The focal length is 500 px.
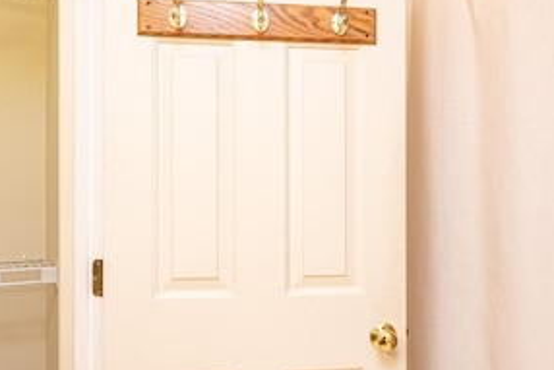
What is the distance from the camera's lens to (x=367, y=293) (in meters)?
1.24

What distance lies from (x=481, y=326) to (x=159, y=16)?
1.20 m

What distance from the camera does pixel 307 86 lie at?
1247mm

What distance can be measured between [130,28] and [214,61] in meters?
0.21

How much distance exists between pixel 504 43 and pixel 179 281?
3.58ft

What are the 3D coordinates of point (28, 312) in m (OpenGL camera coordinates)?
(-0.90, -0.47, -1.85)

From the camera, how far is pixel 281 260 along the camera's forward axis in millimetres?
1226

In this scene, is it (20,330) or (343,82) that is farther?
(20,330)

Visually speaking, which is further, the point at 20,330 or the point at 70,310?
the point at 20,330

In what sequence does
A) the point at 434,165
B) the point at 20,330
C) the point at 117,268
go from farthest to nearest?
the point at 20,330 > the point at 434,165 > the point at 117,268

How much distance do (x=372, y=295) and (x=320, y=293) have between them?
136mm

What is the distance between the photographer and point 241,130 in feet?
4.03

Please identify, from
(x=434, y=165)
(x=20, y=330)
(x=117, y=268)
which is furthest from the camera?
(x=20, y=330)

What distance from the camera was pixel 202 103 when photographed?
1226 mm

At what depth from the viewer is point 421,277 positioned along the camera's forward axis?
1.56 meters

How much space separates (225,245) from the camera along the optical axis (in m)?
1.22

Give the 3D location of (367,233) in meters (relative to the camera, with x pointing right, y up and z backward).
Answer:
(0.23, -0.12, -1.25)

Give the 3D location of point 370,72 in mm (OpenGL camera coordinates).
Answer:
(244, 285, -1260)

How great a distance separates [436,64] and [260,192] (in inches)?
28.9

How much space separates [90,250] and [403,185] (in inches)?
31.5

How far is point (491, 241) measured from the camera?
1.38 meters

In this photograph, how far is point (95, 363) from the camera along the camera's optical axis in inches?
48.3

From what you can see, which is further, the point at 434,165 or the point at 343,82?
the point at 434,165
